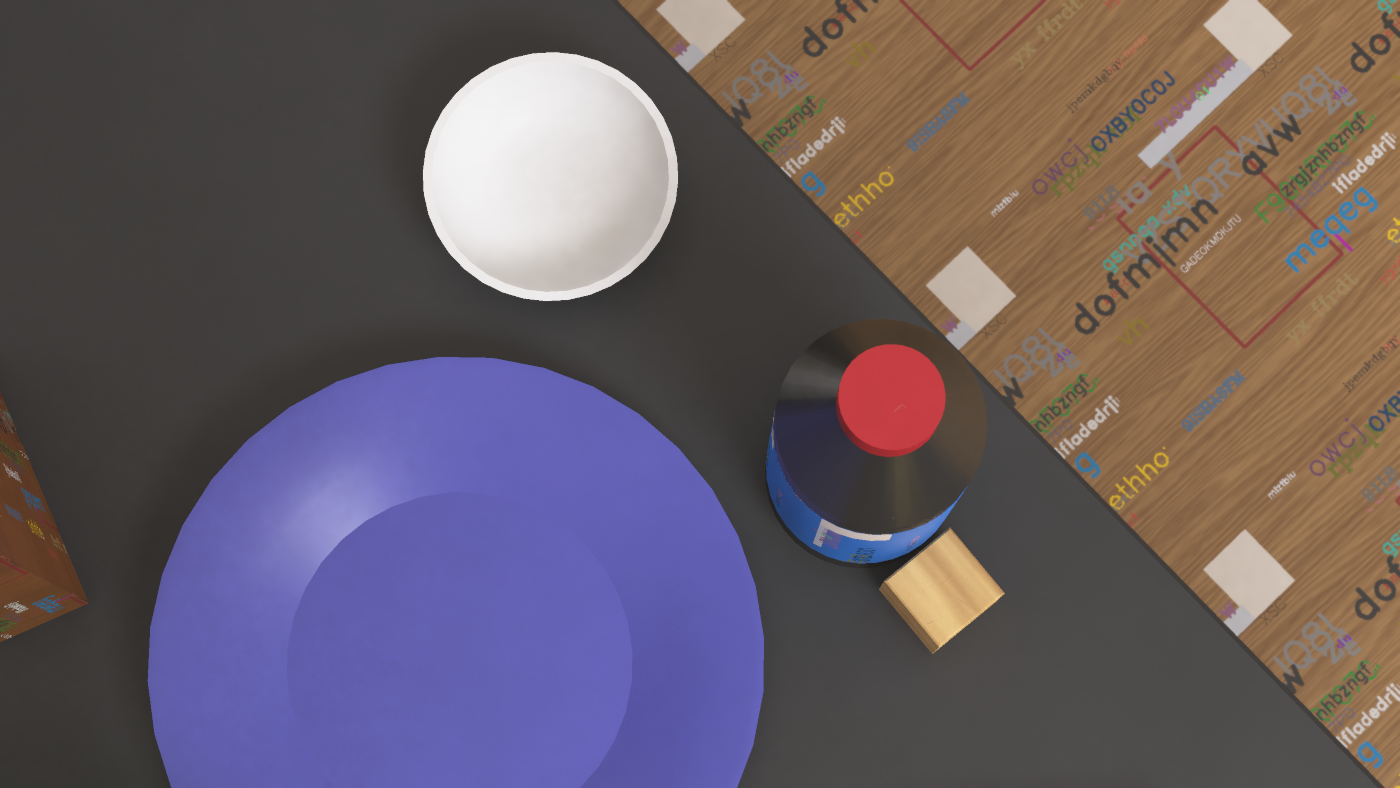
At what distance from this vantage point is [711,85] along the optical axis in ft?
6.334

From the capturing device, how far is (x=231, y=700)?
988 millimetres

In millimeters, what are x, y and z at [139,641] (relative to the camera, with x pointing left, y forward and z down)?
(182, 1002, 80)

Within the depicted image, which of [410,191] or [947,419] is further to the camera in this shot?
[410,191]

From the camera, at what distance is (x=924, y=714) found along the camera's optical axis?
3.281 feet

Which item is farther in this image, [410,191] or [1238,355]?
[1238,355]

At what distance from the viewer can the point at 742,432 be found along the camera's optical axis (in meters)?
1.015

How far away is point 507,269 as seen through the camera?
101.2 cm

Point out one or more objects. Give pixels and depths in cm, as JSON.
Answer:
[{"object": "bowl", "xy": [550, 176], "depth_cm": 102.5}]

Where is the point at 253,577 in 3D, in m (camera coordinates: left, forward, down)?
(0.144, 0.995, 0.059)

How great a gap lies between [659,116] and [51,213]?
205 millimetres

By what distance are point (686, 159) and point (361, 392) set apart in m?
0.134

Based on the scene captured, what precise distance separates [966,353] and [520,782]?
3.118 ft

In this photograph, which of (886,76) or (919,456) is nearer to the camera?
(919,456)

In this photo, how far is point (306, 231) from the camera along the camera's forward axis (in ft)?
3.364

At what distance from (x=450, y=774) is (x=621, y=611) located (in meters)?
0.076

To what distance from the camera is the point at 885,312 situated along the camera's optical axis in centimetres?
102.2

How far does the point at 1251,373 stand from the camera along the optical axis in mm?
1903
